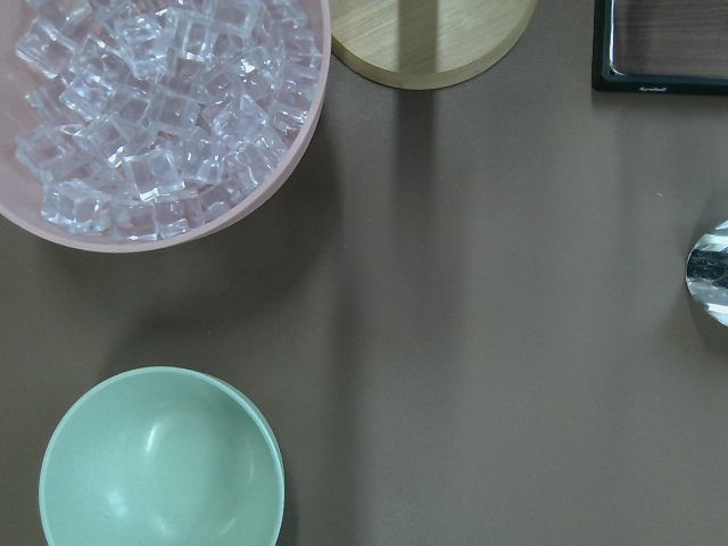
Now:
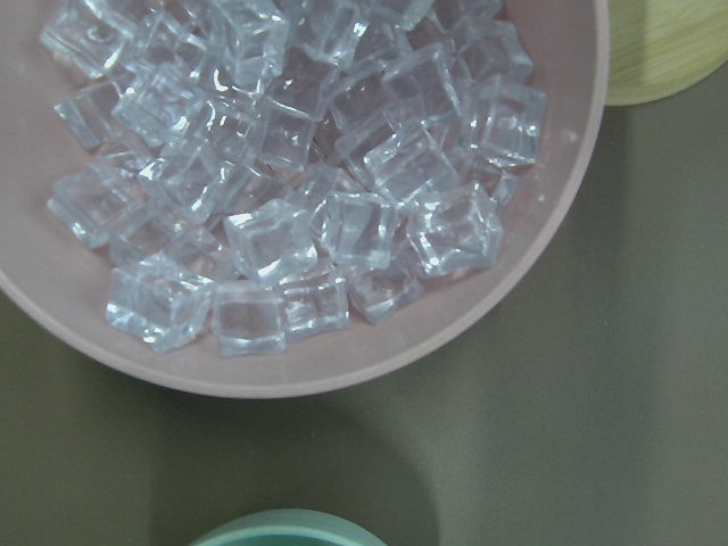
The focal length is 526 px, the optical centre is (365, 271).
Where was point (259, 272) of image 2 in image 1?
[146, 194]
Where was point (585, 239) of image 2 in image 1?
[408, 186]
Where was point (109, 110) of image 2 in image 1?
[58, 97]
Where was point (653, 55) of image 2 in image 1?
[445, 51]
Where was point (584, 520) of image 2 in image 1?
[414, 399]
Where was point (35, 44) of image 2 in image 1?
[15, 58]
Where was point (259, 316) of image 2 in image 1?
[142, 221]
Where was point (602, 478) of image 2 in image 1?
[427, 366]
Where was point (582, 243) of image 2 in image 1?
[407, 190]
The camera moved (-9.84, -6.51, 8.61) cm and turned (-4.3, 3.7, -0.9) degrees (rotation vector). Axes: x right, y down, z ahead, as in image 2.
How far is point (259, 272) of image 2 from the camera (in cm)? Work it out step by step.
In image 1: (146, 194)
Lens distortion: small
Corrected for the turn = (146, 194) rotated by (4.3, -3.7, 0.9) degrees = (103, 146)
Shift in x = 103 - 259 = -156 px
Pixels from centre = 103 - 365 = -262 px
Depth = (focal length · move right - pixels from centre · move ahead) / shift = (526 · (-9.84) - (-262) · 8.61) / (-156) = (-5175.84 - (-2255.82)) / (-156) = -2920.02 / (-156) = 18.7 cm
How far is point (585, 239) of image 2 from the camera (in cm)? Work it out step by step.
In image 1: (408, 186)
Lens distortion: small
Corrected for the turn = (408, 186) rotated by (4.3, -3.7, 0.9) degrees = (376, 146)
Shift in x = 376 - 585 = -209 px
Pixels from centre = 376 - 365 = 11 px
Depth = (focal length · move right - pixels from centre · move ahead) / shift = (526 · (-9.84) - 11 · 8.61) / (-209) = (-5175.84 - 94.71) / (-209) = -5270.55 / (-209) = 25.2 cm
